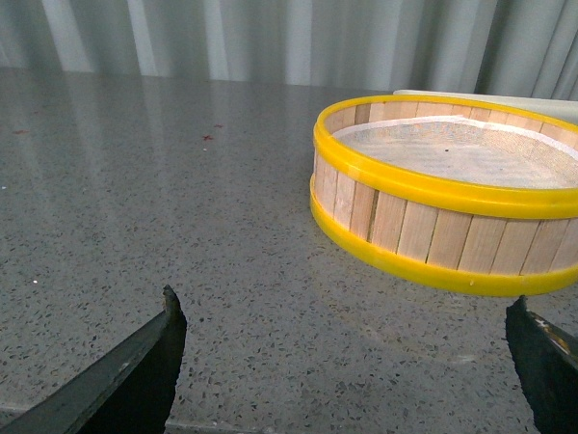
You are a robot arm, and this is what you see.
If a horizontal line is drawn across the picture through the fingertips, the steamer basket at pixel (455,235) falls above it.
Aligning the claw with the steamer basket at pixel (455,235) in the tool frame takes 0.07 metres to the right and 0.04 metres down.
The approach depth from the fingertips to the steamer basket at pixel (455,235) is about 0.11 metres.
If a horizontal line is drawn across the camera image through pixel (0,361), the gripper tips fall above it.
